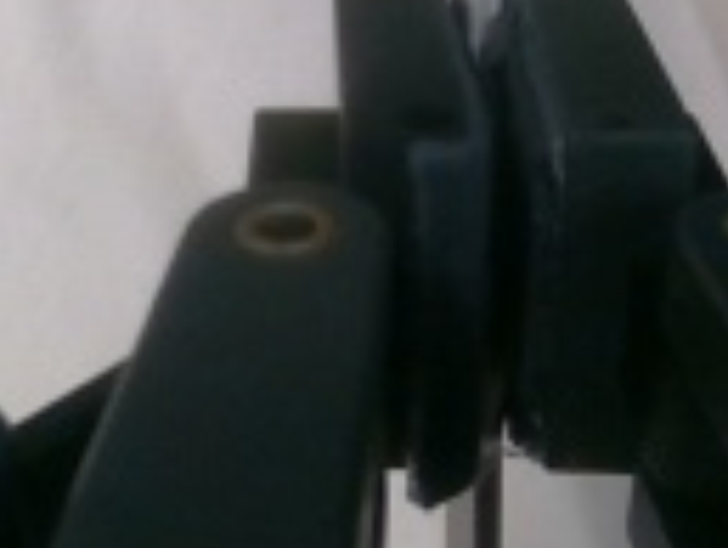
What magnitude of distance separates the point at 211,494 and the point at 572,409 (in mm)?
38

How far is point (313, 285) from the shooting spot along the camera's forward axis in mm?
76

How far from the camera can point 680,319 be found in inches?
3.12

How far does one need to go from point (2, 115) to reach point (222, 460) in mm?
113

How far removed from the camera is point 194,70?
0.539 ft

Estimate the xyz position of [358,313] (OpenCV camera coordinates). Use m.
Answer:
(0.000, 0.002, 0.073)

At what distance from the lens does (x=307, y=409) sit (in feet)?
0.217

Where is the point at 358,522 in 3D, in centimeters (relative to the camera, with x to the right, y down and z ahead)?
(0.0, 1.2, 6.0)

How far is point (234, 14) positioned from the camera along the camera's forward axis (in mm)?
165

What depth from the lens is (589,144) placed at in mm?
84

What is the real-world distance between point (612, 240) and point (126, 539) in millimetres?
43

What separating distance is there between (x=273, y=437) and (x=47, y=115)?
0.111 meters

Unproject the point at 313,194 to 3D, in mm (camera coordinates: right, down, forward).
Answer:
(-3, -6, 85)

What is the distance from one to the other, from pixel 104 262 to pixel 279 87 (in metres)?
0.033

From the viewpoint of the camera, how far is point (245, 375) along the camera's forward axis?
6.9 centimetres

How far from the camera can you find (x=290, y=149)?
9.6cm

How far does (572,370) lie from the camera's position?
90 millimetres
